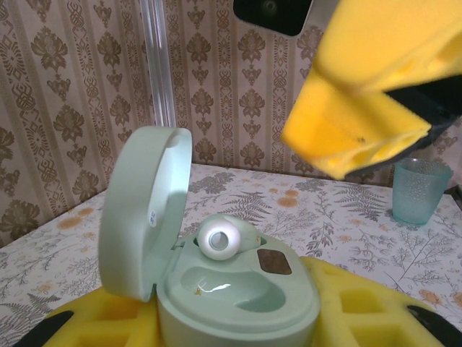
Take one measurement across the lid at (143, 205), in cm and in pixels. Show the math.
Actual span ≈ 3.5 cm
Opposite edges: (127, 295), (159, 126)
Span in the image = √((159 - 127)² + (295 - 126)²) = 172 px
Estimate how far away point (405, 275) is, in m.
0.37
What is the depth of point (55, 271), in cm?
39.4
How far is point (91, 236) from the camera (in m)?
0.47
